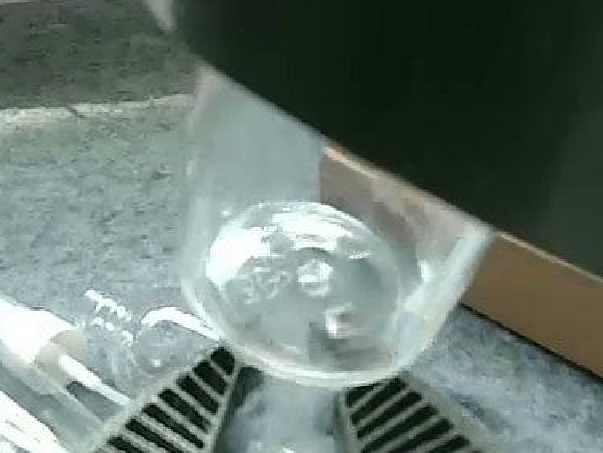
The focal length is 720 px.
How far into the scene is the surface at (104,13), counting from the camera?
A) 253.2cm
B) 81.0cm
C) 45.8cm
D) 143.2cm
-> C
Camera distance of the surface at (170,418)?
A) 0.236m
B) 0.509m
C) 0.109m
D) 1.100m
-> C
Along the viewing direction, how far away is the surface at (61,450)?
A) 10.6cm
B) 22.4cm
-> B
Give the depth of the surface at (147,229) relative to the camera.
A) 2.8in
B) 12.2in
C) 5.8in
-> B
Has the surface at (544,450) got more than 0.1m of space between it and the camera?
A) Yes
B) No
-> A
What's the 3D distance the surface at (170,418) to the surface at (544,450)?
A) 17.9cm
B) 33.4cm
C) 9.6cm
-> A
